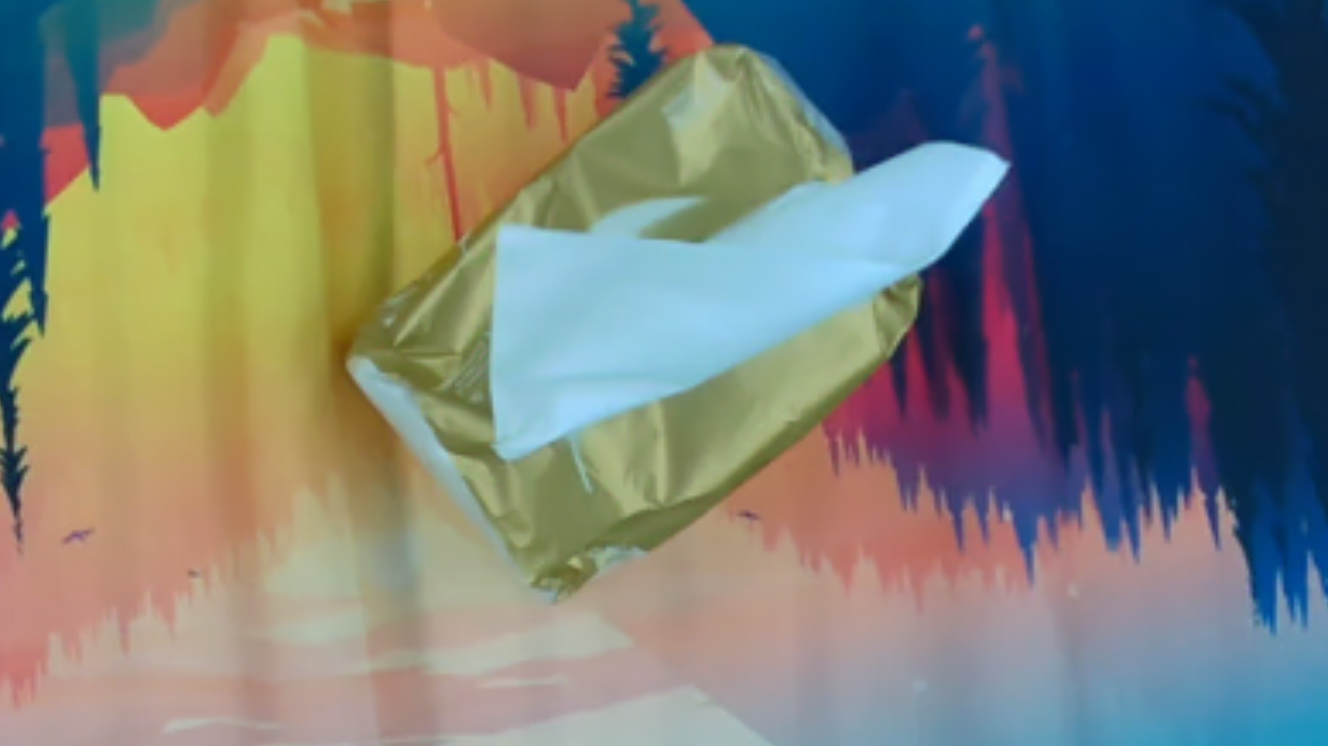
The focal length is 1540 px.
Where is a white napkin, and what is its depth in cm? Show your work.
Pixel: (634, 316)
Endpoints: (491, 351), (982, 150)
Size in the image = sqrt((982 - 491)**2 + (351 - 150)**2) = 531 px
True size ~ 12.5 cm
Distance from the camera = focal length * true size / size in the image = 1540 * 12.5 / 531 = 36.3 cm
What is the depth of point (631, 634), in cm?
44.3
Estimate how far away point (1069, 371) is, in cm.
44.2
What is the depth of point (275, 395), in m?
0.435
